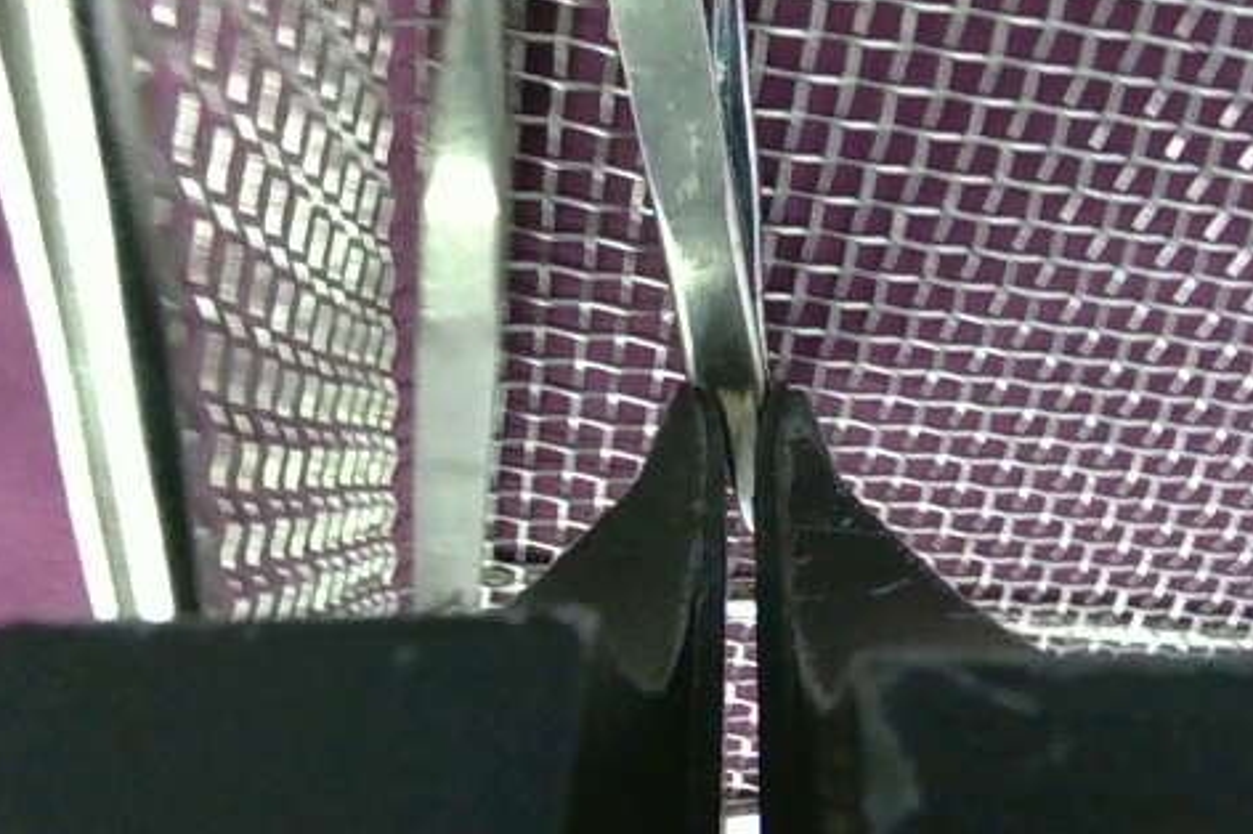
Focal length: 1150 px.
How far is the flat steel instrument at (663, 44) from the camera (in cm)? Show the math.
Actual size ≈ 1.4 cm
Opposite edges: (619, 54), (741, 28)
Size in the image = √((741 − 619)² + (54 − 28)²) = 125 px
Distance = focal length × actual size / size in the image = 1150 × 1.4 / 125 = 12.9 cm
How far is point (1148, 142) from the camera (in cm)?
13.6
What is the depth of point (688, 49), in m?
0.123
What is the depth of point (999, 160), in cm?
13.7
